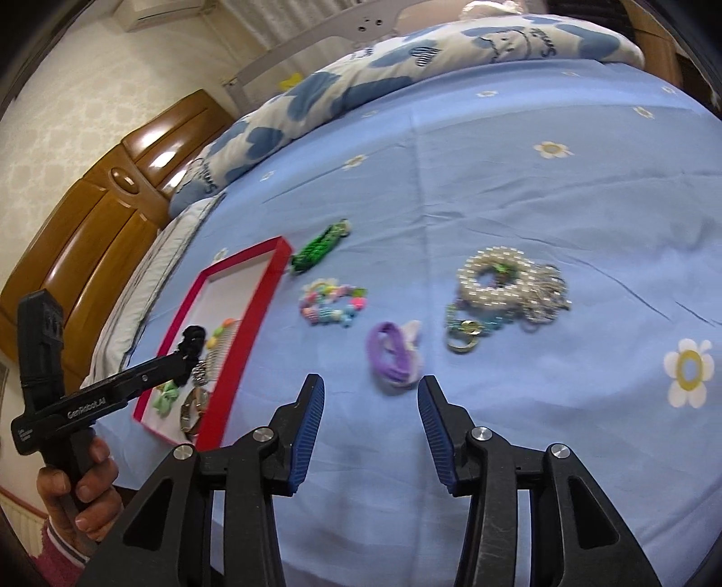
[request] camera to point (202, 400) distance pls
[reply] About 24 centimeters
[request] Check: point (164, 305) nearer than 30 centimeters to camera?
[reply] Nope
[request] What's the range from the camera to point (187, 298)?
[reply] About 40 centimeters
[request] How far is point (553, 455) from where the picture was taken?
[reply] About 6 centimeters
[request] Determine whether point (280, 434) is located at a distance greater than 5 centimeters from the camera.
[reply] Yep
